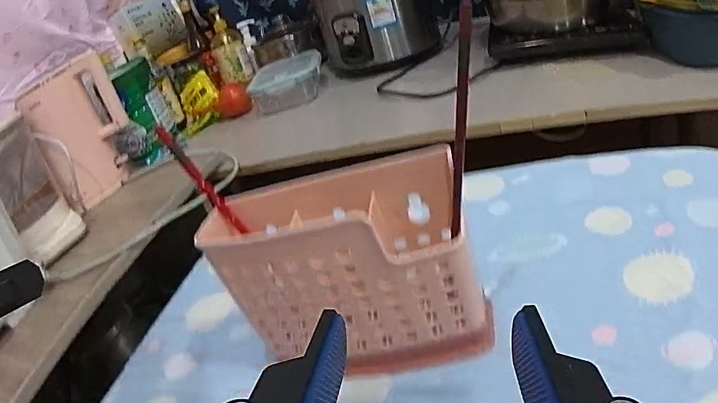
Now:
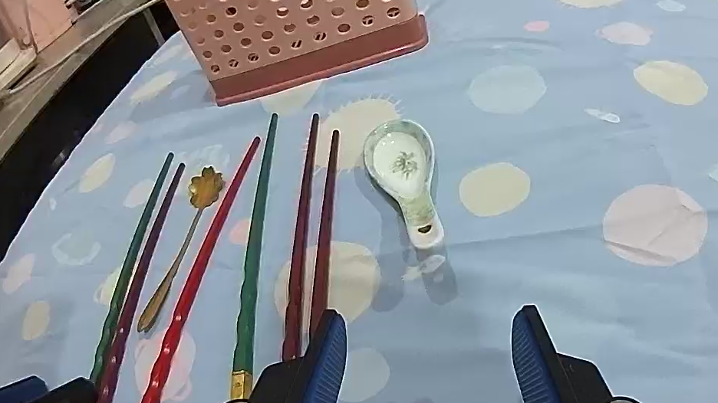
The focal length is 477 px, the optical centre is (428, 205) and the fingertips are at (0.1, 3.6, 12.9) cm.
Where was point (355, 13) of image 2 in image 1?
[423, 324]
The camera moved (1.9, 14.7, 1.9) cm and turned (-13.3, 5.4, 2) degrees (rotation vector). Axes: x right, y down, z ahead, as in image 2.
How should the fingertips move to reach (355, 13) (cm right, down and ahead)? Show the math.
In image 1: (423, 324)
Lens distortion: too large to triangulate
Depth by eye ≈ 32.5 cm
Right of the camera ≈ -5.3 cm
Down from the camera ≈ -14.0 cm
Offset = (right, down, depth) - fingertips = (-5.3, -14.0, 32.5) - (0.1, 3.6, 12.9) = (-5.4, -17.6, 19.6) cm
Between the fingers? no
